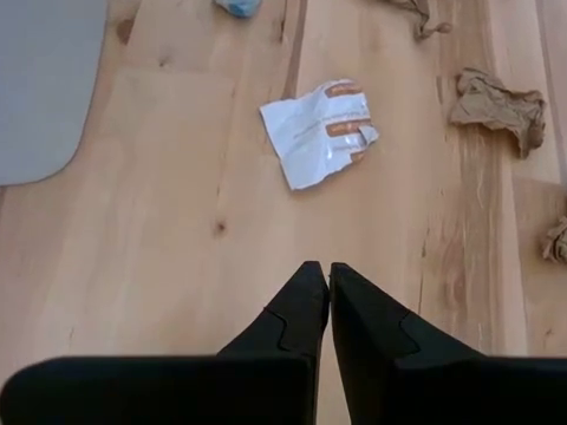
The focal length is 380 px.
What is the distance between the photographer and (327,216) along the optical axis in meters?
0.27

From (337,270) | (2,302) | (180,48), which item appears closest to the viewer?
(337,270)

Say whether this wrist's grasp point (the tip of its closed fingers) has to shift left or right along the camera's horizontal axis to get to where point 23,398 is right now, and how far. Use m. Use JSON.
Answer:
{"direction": "left", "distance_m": 0.037}

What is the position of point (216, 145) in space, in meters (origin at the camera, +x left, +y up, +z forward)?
(0.047, 0.047, 0.272)

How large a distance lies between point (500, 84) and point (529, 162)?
0.07 meters

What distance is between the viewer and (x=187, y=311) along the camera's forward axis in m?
0.23

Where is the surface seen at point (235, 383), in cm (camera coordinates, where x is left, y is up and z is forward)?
(0.4, -1.6, 3.5)

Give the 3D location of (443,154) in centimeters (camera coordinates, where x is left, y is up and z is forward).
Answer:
(-12.5, 4.6, 29.5)

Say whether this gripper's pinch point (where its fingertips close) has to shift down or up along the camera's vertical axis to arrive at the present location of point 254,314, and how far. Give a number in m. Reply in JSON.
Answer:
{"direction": "down", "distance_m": 0.043}

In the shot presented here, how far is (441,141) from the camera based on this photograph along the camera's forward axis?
299mm

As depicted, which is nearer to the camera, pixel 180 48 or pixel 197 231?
pixel 197 231

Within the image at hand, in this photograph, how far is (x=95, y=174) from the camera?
254 millimetres

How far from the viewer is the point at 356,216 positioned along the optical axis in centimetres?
26.8

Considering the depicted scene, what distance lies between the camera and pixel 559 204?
293mm

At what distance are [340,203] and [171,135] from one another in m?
0.13

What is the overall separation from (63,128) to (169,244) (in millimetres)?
109

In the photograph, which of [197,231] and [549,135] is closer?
[197,231]

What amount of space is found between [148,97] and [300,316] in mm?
251

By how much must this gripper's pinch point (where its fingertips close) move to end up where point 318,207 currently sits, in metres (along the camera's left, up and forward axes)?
(-0.011, 0.024, 0.157)

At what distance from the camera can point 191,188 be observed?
25.9 cm

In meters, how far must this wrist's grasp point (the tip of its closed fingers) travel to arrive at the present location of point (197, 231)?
0.16

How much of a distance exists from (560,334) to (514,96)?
18.9 centimetres

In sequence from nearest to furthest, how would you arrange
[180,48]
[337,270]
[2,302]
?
[337,270] → [2,302] → [180,48]

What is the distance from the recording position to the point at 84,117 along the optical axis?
0.868ft

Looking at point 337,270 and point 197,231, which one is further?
point 197,231

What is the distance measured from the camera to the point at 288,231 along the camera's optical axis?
0.26 meters

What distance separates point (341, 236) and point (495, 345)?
0.413ft
